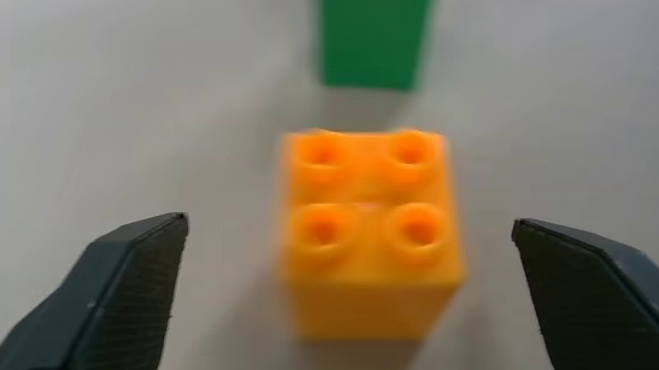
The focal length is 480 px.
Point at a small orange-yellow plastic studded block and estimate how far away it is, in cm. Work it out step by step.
Location: (369, 233)
Opposite edges: (286, 234), (458, 234)
Size in pixels = 458 − 286 = 172 px
True size ≈ 3.3 cm
Depth = focal length × true size / size in pixels = 480 × 3.3 / 172 = 9.2 cm
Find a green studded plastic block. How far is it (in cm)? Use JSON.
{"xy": [375, 9], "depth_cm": 13.6}
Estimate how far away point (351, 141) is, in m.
0.104
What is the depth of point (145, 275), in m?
0.076
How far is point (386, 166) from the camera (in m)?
0.100
